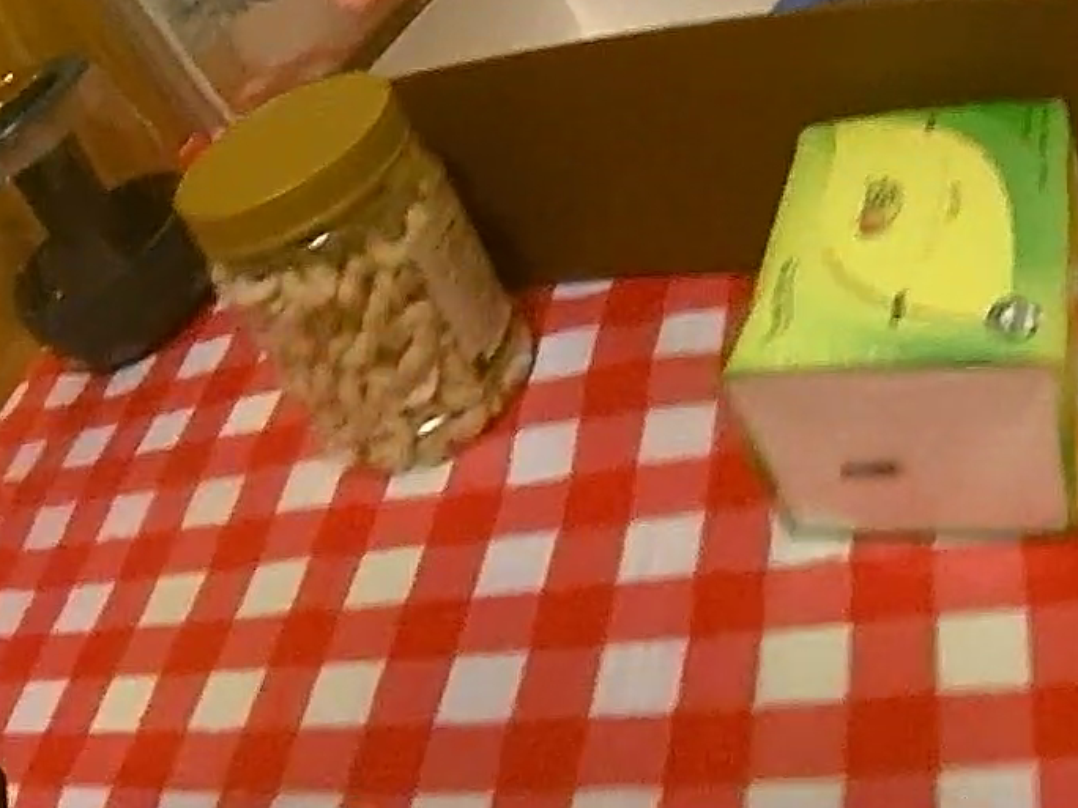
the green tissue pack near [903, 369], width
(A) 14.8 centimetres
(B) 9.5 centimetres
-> B
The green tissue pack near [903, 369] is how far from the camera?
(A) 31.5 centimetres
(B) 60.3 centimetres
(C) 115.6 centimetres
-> A
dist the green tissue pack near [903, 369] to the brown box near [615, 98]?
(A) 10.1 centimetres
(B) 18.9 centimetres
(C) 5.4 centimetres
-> B
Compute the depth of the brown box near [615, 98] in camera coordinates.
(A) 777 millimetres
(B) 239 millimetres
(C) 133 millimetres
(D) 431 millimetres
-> D
